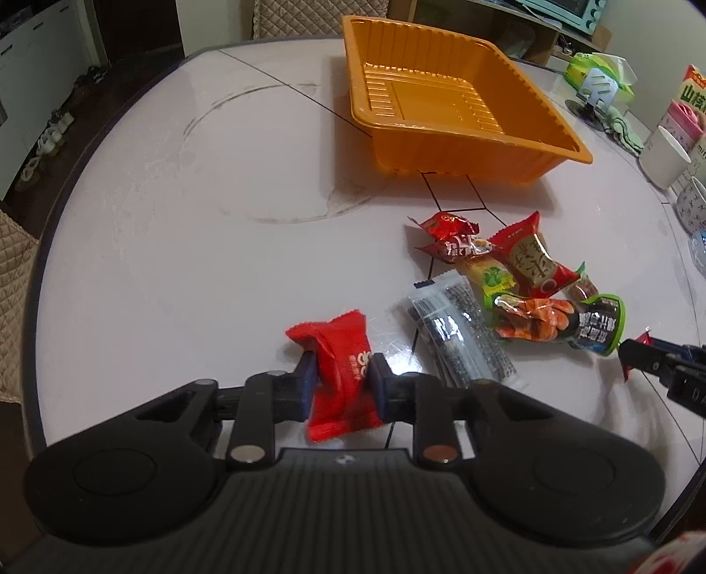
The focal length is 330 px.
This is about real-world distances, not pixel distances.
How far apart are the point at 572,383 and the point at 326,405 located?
0.592ft

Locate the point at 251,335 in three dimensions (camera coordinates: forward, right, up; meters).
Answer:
(0.191, -0.057, -0.034)

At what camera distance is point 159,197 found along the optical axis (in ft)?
0.779

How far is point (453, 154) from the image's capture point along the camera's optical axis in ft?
0.786

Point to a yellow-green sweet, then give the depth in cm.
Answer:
(488, 276), 19.8 cm

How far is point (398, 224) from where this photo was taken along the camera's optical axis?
0.790 feet

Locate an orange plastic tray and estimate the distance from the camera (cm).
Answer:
[455, 146], 22.9 cm

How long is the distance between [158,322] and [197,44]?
132.1cm

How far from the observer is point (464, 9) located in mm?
975

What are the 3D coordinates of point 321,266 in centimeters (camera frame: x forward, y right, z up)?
(21.8, -1.6, 0.9)

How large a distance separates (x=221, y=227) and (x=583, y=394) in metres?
0.296

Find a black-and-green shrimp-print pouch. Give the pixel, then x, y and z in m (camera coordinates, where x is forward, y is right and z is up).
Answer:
(561, 320), at (0.173, 0.135, -0.026)

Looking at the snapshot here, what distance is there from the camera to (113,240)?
0.214 meters

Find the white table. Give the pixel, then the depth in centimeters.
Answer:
(177, 247), 21.5 centimeters

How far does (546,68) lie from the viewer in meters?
0.513

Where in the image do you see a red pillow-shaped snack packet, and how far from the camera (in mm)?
(342, 375), 145 mm

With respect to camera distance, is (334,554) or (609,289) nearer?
(334,554)

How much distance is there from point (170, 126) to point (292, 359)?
0.278 m

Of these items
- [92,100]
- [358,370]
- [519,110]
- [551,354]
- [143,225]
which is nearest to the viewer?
[358,370]

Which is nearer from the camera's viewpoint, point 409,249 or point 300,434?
point 300,434

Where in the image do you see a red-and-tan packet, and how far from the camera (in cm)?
(534, 263), 19.4 cm

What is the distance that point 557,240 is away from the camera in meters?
0.252

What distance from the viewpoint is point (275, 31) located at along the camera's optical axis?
81.0cm
